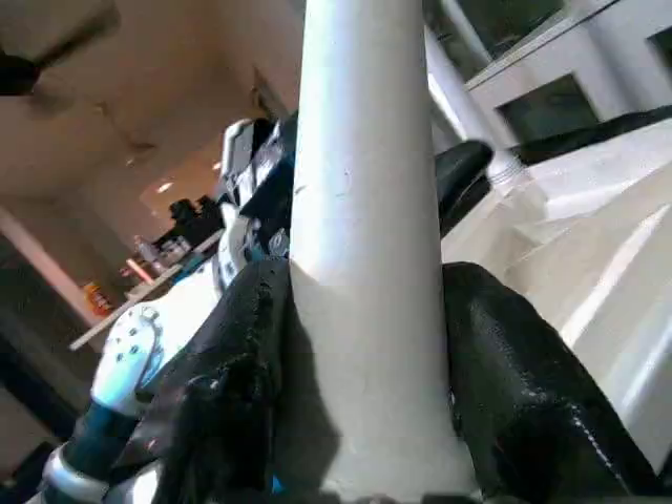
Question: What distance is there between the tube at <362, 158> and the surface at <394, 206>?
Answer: 1.3 cm

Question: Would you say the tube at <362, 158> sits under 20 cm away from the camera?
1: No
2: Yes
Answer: 2: Yes

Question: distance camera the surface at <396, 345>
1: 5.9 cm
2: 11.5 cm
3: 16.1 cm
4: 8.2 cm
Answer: 4: 8.2 cm

